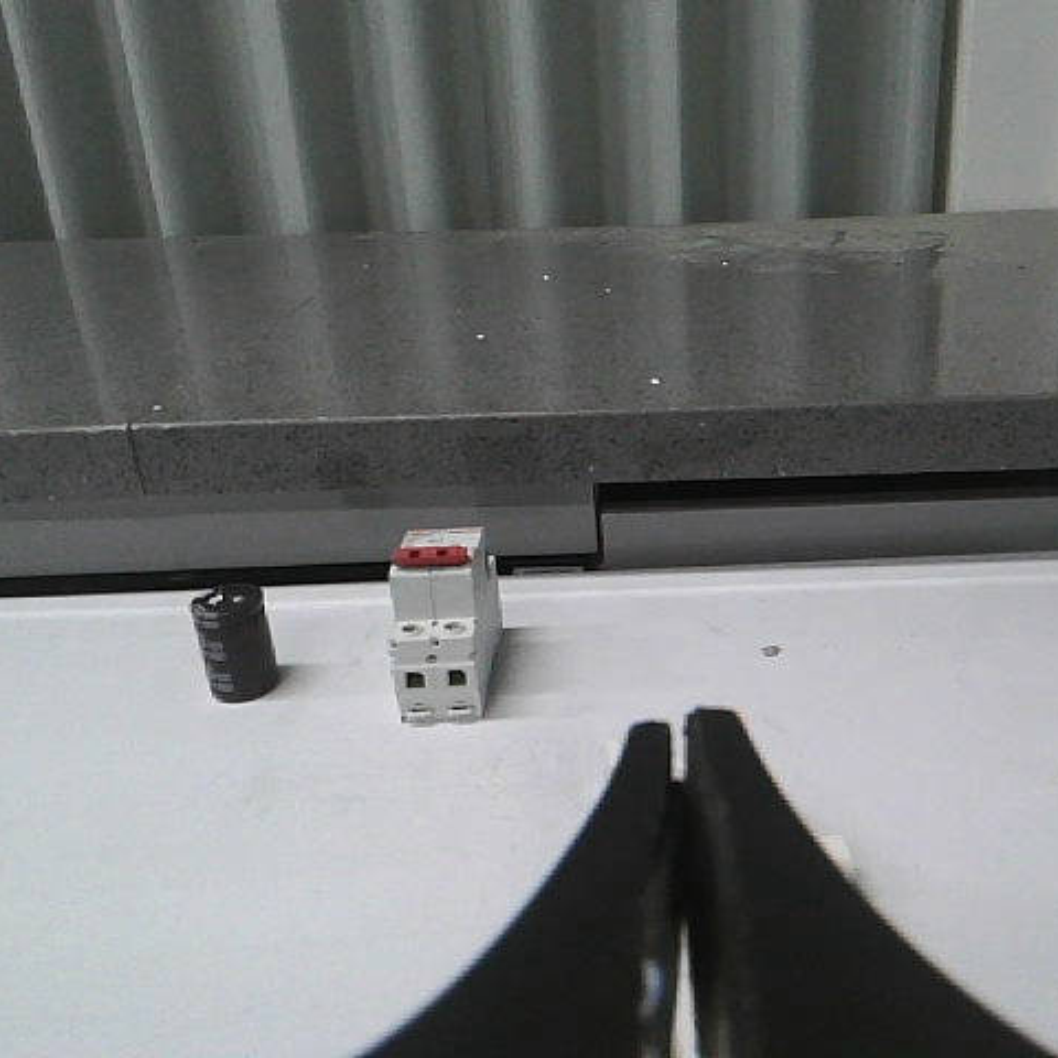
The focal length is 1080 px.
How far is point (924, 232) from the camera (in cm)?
100.0
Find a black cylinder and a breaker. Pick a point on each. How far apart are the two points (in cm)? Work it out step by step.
Black cylinder: at (234, 640), depth ≈ 47.4 cm
Breaker: at (444, 635), depth ≈ 45.4 cm
Difference in the image plane ≈ 9.5 cm
Depth difference = 47.4 − 45.4 = 2.0 cm
Straight-line distance = √(difference in the image plane² + depth difference²) = √(9.5² + 2.0²) = 9.7 cm
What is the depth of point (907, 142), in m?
1.074
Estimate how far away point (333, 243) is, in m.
1.036
